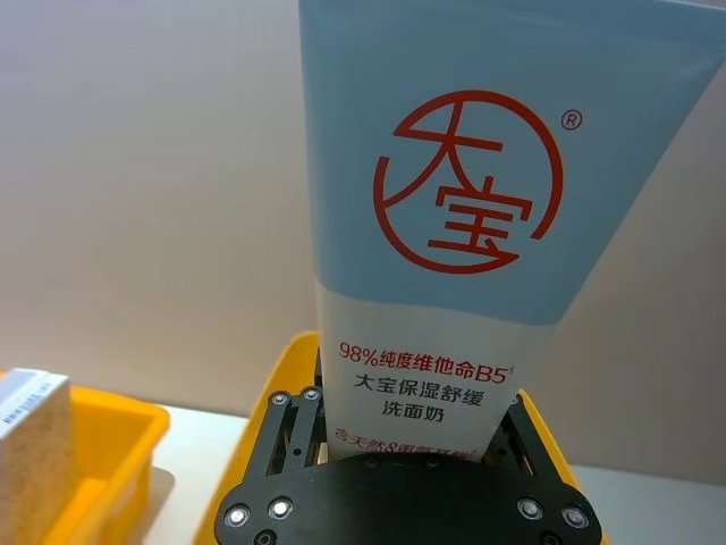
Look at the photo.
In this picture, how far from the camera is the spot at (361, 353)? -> 0.107 m
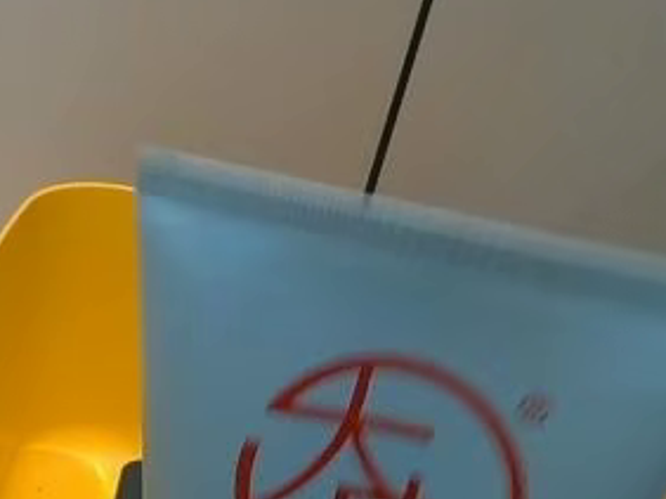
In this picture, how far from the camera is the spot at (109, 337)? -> 0.358 m
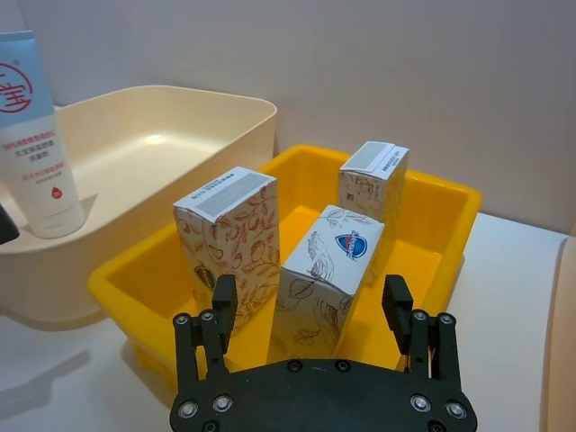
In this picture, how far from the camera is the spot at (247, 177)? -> 0.234 m
